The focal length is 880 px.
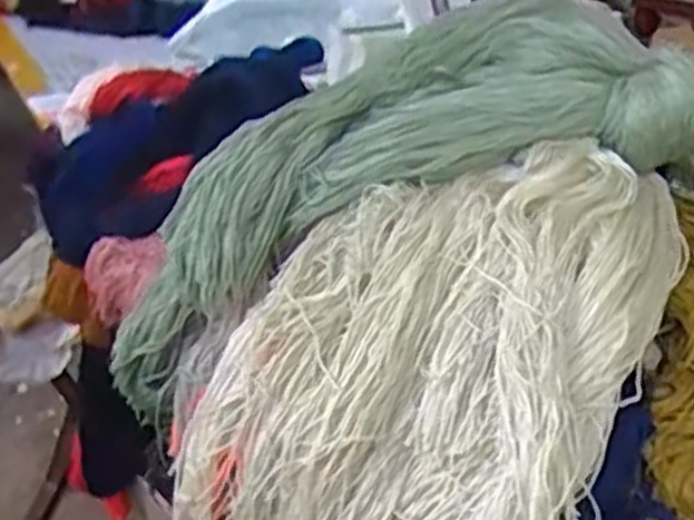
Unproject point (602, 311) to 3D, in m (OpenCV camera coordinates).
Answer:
(0.125, 0.025, 0.433)

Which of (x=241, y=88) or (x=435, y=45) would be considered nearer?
(x=435, y=45)

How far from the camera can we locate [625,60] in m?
0.506

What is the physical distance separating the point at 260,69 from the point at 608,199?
74.6cm

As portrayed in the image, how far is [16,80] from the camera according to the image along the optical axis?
1.653 m

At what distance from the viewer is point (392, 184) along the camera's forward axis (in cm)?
49.2

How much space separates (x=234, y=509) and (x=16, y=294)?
0.918 m

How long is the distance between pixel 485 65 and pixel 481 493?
253 millimetres

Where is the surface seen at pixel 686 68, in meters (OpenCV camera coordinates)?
(0.189, -0.107, 0.496)

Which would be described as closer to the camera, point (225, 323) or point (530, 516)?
point (530, 516)

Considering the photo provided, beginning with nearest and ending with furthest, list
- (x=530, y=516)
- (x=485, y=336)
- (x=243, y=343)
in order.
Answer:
1. (x=530, y=516)
2. (x=485, y=336)
3. (x=243, y=343)

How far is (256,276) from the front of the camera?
0.521 metres

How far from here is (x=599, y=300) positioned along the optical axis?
0.437m

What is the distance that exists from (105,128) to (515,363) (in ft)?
2.758

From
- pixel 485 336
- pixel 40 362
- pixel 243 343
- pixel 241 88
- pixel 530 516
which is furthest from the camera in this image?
pixel 40 362

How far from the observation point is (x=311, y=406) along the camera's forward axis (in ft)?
1.505

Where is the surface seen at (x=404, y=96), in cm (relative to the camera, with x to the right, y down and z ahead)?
(3.4, -9.7, 52.5)

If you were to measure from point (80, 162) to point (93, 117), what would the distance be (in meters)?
0.095

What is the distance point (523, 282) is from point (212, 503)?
0.205 metres

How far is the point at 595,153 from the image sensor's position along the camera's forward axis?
18.82 inches

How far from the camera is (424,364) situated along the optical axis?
452 millimetres

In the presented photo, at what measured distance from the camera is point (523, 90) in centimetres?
50.9

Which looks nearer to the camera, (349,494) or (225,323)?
(349,494)
